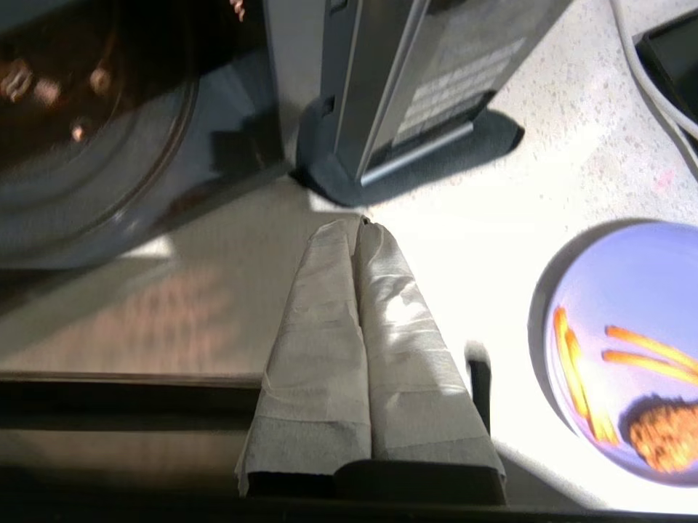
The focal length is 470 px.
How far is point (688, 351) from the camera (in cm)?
35.4
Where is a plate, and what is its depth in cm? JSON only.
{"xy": [658, 290], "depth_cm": 35.5}
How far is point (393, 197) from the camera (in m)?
0.36
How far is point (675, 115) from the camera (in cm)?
36.4
